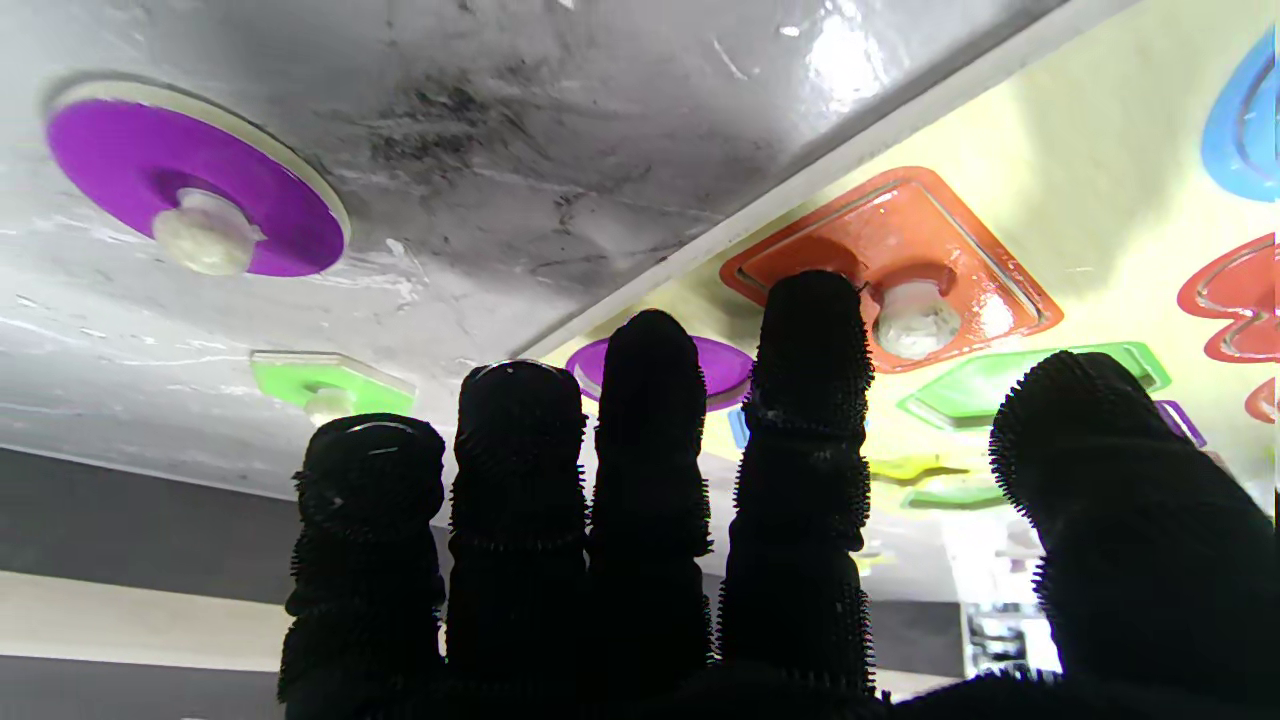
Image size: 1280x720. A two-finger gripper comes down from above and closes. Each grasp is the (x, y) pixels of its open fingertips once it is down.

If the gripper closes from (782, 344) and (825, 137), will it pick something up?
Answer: No

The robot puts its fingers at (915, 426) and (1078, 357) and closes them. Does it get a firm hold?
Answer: No

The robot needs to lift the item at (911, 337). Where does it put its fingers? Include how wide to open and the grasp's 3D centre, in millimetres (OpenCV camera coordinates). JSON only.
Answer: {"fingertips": [[824, 302], [1006, 323]], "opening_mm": 36, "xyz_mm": [54, -10, 103]}

